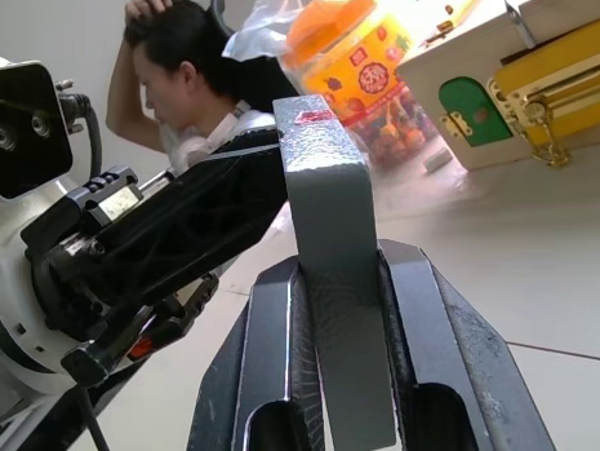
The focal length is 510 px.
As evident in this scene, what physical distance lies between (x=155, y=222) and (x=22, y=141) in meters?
0.061

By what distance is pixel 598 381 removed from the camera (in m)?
0.250

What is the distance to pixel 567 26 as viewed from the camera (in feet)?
1.088

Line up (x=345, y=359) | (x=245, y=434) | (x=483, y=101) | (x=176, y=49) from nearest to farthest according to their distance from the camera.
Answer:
(x=245, y=434), (x=345, y=359), (x=483, y=101), (x=176, y=49)

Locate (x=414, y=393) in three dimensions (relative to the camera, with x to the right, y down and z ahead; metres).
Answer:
(0.015, 0.021, 0.064)

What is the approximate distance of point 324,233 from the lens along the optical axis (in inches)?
3.72

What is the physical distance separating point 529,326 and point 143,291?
0.244m

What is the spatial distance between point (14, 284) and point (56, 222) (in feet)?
0.100

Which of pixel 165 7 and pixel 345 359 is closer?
pixel 345 359

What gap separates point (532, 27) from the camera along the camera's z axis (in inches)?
13.59

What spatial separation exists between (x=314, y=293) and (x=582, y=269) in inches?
11.02

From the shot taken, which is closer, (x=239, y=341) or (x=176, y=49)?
(x=239, y=341)

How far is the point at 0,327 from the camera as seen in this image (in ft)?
0.622

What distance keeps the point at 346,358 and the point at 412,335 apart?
0.120ft

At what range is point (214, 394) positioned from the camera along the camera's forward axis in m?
0.068

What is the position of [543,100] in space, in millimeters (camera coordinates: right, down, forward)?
(184, -94, 378)

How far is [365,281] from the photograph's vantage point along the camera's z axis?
0.097 metres

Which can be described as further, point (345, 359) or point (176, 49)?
point (176, 49)

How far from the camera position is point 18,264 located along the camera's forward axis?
0.173 metres

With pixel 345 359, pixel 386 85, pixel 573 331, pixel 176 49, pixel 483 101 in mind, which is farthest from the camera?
pixel 176 49

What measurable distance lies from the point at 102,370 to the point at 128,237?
0.135ft

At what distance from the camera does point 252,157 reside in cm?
14.1

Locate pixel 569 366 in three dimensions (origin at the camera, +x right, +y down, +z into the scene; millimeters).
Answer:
(146, 76, 267)
